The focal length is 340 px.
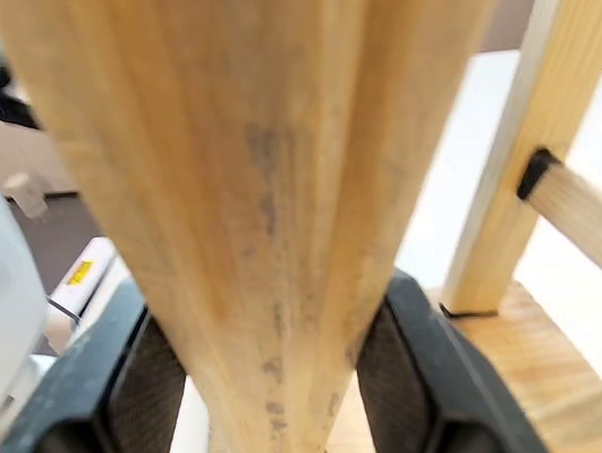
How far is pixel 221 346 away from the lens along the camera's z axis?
0.217 feet

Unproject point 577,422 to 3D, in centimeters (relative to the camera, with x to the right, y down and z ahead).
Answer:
(12.1, 8.6, 15.2)

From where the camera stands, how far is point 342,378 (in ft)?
0.270

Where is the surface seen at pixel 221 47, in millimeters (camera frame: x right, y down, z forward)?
(-8, -18, 35)

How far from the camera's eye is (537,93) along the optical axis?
0.176 meters

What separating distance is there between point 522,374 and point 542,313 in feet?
0.176

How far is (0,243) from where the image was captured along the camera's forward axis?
213mm

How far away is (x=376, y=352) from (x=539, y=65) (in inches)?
6.79

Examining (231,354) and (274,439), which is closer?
(231,354)

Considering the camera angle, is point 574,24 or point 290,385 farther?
point 574,24

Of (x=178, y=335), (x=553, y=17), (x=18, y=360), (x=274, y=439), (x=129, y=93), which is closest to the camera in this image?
(x=129, y=93)

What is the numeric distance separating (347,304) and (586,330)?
11.11 inches

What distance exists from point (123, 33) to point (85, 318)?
1.116 feet

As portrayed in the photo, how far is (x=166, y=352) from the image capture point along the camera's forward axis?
6.8 cm

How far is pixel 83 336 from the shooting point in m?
0.059

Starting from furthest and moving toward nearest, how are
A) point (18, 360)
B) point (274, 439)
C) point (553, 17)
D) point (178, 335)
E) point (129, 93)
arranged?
point (18, 360), point (553, 17), point (274, 439), point (178, 335), point (129, 93)

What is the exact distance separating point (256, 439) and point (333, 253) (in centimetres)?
8.0

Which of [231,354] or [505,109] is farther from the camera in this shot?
[505,109]

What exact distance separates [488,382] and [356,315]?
2.3cm

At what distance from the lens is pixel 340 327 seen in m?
0.066

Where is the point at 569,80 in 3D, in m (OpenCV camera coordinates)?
(0.129, -0.070, 0.174)

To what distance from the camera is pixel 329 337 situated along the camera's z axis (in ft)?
0.221

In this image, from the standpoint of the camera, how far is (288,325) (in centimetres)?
6.3
